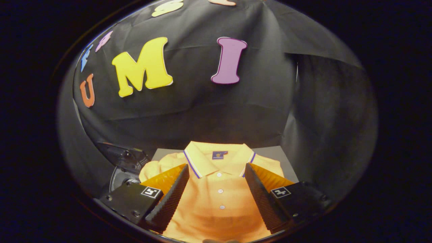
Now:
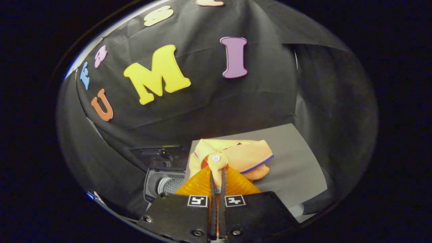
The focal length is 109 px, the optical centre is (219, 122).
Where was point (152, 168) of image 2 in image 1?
[119, 166]
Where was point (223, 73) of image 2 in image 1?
[212, 77]
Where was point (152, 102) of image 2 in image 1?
[130, 96]
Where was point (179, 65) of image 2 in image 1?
[165, 60]
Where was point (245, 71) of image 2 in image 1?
[236, 79]
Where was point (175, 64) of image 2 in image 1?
[162, 58]
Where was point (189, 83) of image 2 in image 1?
[171, 82]
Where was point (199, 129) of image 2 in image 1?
[174, 136]
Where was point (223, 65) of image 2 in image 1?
[214, 67]
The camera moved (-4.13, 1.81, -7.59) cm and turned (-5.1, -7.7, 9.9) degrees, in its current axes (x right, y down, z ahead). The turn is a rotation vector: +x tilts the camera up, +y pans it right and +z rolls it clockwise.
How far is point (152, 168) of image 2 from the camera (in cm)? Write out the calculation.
In image 1: (119, 166)
Lens distortion: too large to triangulate
Depth ≈ 50.2 cm
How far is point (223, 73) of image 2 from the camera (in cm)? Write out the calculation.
In image 1: (212, 77)
Lens distortion: too large to triangulate
Depth ≈ 53.4 cm
